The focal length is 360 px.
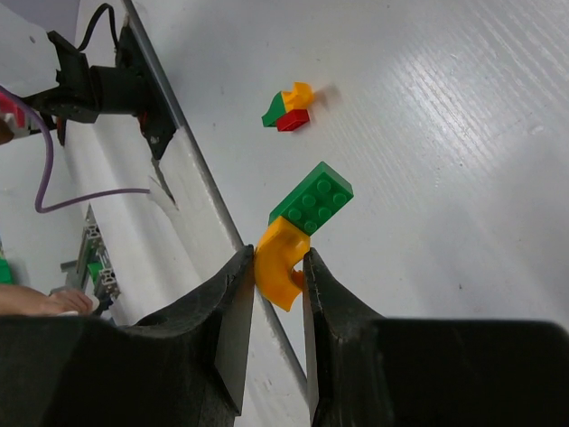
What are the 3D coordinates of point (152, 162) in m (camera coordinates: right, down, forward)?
(-0.204, -0.078, 0.550)

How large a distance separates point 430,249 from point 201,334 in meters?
0.20

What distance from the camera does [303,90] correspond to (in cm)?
25.7

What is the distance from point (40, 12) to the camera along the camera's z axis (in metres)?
0.64

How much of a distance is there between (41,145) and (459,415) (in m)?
2.90

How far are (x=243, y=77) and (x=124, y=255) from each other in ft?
1.77

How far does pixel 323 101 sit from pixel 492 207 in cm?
14.3

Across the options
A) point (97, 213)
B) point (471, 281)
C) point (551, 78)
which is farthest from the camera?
point (97, 213)

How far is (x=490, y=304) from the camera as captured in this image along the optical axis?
206 mm

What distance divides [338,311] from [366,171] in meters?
0.19

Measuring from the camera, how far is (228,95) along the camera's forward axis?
1.197ft

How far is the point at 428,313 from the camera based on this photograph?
0.779 ft

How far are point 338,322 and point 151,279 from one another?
0.64m

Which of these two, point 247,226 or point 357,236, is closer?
point 357,236

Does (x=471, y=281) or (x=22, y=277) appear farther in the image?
(x=22, y=277)

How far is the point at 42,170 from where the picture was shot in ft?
7.56

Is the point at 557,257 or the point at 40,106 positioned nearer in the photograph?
the point at 557,257

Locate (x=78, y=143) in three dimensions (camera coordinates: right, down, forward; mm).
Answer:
(-497, -168, 857)

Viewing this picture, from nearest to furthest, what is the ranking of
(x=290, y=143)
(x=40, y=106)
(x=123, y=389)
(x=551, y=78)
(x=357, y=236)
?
(x=123, y=389)
(x=551, y=78)
(x=357, y=236)
(x=290, y=143)
(x=40, y=106)

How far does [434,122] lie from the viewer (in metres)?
0.21

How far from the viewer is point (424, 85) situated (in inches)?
8.35

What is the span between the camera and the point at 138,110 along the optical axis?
0.49m

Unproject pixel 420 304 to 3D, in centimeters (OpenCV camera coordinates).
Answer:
(9.3, 6.2, 24.1)
